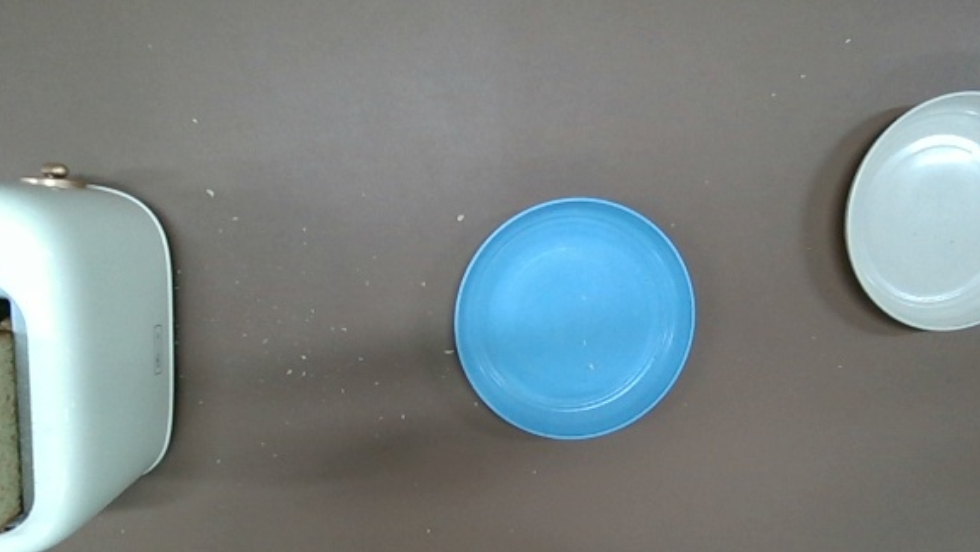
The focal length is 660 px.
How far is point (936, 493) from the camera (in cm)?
62.3
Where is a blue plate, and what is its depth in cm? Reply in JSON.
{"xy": [576, 305], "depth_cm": 55.3}
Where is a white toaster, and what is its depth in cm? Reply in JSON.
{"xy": [57, 253], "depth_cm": 36.7}
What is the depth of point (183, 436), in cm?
54.7
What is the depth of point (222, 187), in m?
0.515
